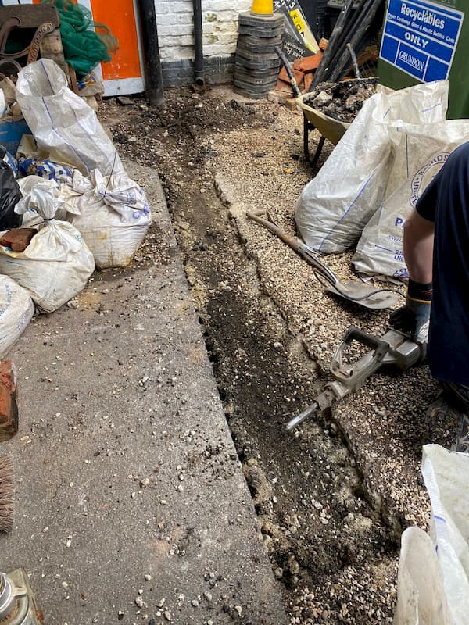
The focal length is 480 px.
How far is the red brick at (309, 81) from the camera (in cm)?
555.5
